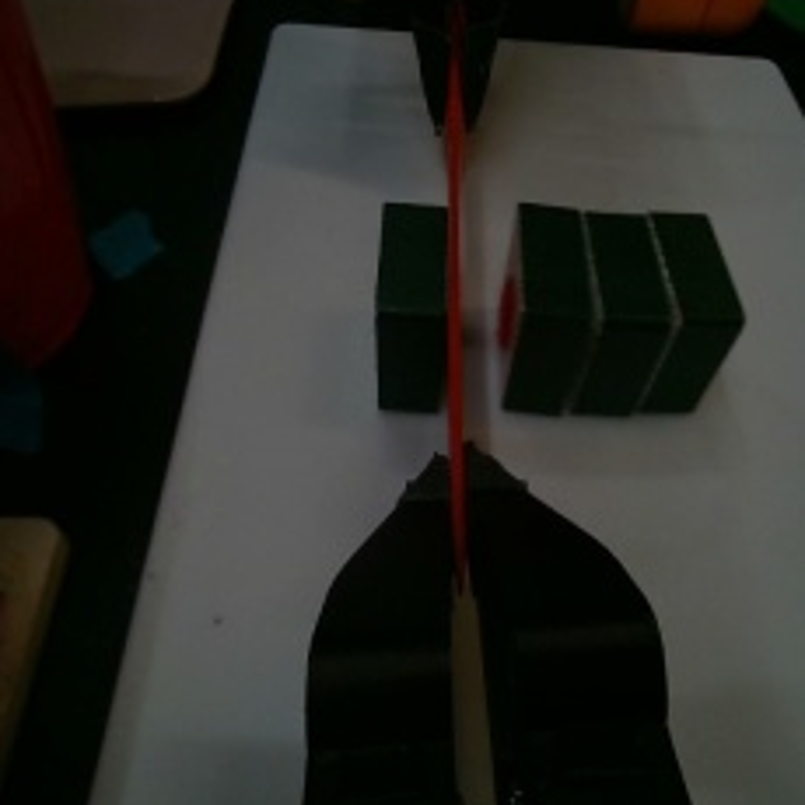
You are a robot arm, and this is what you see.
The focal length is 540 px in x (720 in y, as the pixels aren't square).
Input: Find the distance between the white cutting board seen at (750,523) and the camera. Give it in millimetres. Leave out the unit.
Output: 157
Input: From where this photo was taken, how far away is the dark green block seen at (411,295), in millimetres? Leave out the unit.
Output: 140
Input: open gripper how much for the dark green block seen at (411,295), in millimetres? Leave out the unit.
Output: 18
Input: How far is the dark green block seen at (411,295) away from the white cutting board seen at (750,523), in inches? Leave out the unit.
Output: 4.4
